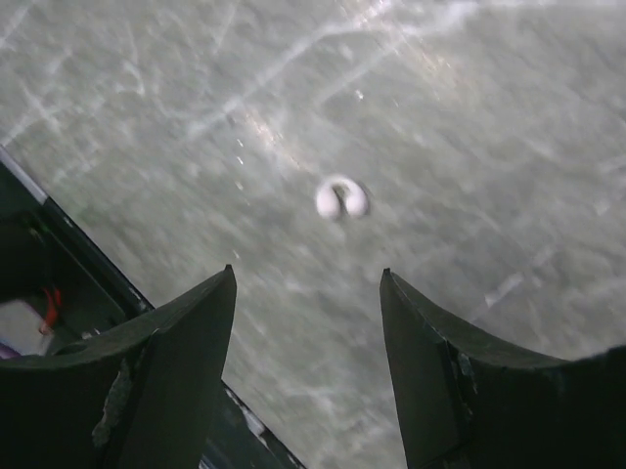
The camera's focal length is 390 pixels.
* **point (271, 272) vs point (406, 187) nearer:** Point (406, 187).
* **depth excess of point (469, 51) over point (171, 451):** 9.7 cm.
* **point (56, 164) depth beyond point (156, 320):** 19.4 cm.
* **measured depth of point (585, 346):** 19.1 cm.
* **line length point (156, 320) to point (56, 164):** 26.1 cm.
